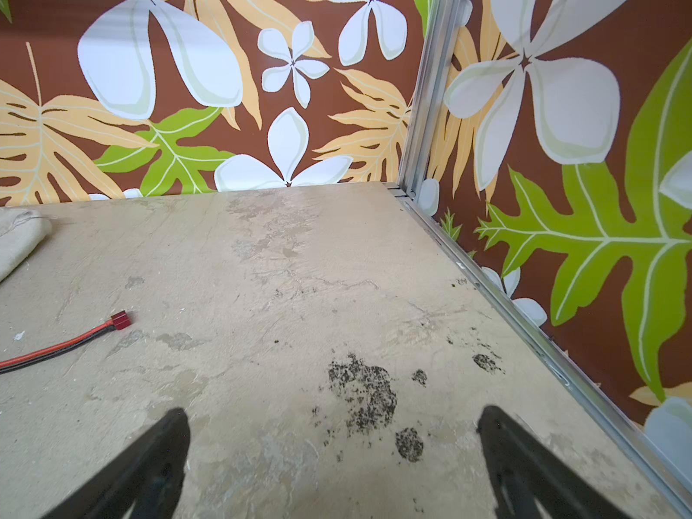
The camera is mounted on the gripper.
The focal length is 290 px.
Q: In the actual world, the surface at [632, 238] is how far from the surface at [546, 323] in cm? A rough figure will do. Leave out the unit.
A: 12
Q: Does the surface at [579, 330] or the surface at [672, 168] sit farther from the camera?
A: surface at [579, 330]
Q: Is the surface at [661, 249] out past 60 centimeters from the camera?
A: No.
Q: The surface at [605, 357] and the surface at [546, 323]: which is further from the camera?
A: surface at [546, 323]
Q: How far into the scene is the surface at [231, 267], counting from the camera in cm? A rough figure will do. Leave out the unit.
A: 31
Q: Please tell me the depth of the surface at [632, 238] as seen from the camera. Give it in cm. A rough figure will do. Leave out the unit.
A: 25
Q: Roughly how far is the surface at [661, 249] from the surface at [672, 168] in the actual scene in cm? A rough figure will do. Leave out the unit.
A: 6
